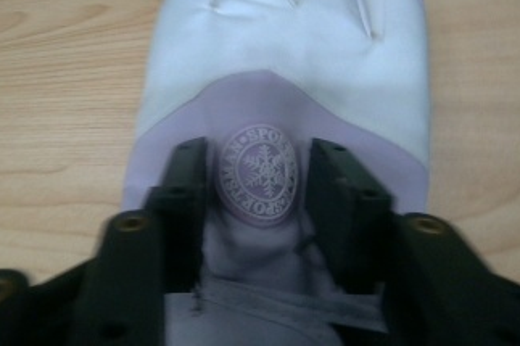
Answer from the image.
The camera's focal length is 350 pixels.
- At what distance from the camera does the round embossed badge @ (258, 160) appear, in metres? No need to be exact.
- Approx. 0.10 metres.
- How wide is the round embossed badge @ (258, 160) where the fingers would close on it, in metres? No need to be exact.
- Approx. 0.02 metres.
